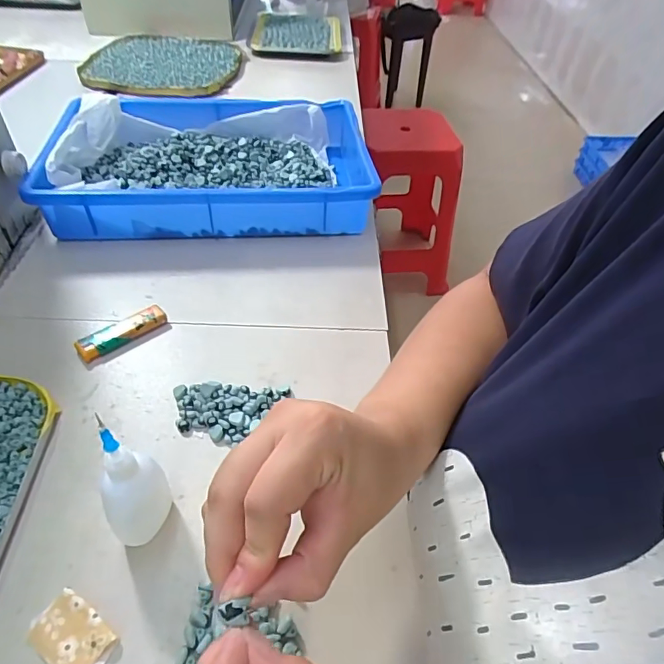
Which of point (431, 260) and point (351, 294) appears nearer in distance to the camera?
point (351, 294)

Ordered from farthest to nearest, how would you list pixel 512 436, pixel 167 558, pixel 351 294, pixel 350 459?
1. pixel 351 294
2. pixel 167 558
3. pixel 512 436
4. pixel 350 459

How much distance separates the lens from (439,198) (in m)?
1.634

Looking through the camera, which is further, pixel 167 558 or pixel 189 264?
pixel 189 264

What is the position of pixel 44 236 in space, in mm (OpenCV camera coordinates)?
(-319, -105, 533)

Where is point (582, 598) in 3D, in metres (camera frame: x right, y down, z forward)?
(0.097, 0.103, 0.181)

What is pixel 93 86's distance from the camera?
839 millimetres

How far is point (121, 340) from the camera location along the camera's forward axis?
416 millimetres

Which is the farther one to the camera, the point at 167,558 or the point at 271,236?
the point at 271,236

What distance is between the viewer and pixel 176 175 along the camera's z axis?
0.587 meters

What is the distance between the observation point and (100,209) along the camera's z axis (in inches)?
19.47

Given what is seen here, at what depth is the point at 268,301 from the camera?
0.473 metres

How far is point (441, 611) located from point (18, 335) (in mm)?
407

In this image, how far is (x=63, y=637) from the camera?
0.257 m

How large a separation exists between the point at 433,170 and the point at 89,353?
4.368 ft

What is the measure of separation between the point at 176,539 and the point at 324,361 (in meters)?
0.187

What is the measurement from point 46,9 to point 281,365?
124.4 cm

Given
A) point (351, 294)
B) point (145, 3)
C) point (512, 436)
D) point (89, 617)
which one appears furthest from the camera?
point (145, 3)

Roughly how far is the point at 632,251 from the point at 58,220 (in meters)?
0.513

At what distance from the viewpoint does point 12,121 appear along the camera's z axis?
2.723ft

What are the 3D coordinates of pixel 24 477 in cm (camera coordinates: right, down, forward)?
(-21.1, 10.0, 31.8)

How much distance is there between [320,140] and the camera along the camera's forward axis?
69.4cm

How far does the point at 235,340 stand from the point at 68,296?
179 millimetres
